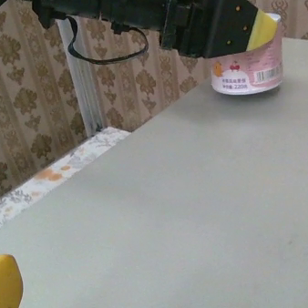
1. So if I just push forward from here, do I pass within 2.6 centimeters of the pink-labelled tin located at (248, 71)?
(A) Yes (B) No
B
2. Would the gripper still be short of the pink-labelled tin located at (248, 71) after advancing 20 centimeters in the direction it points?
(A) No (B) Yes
B
